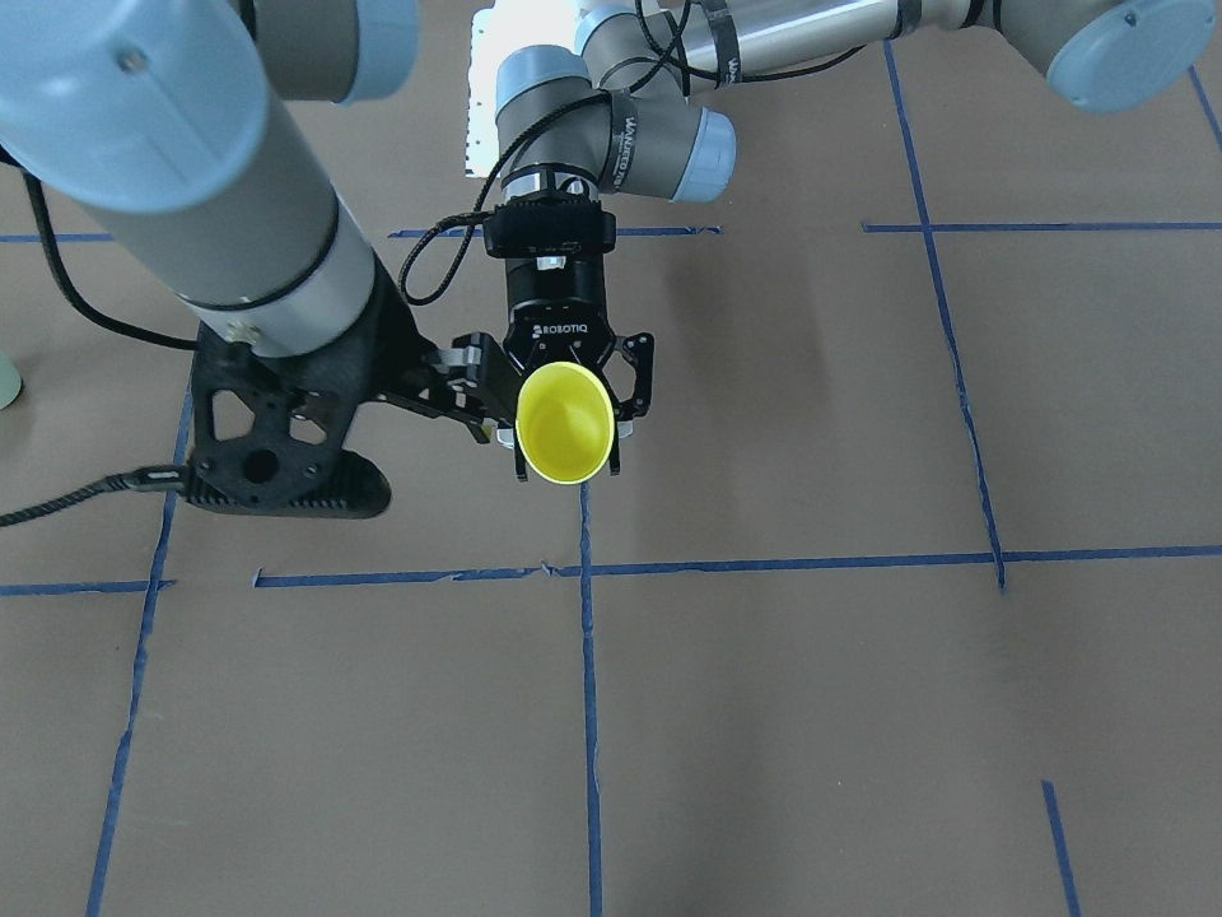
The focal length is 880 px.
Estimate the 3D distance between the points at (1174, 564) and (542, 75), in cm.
74.3
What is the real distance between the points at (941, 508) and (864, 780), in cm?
27.7
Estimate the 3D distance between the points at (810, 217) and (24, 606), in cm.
88.8
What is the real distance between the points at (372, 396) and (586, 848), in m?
0.482
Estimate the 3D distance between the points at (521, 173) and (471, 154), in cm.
41.4
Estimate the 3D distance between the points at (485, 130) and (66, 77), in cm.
84.6
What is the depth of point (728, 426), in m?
0.902
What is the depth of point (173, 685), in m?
0.777
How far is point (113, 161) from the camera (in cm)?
24.6
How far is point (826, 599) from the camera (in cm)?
83.4
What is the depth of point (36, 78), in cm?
23.7
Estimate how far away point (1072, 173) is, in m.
1.065
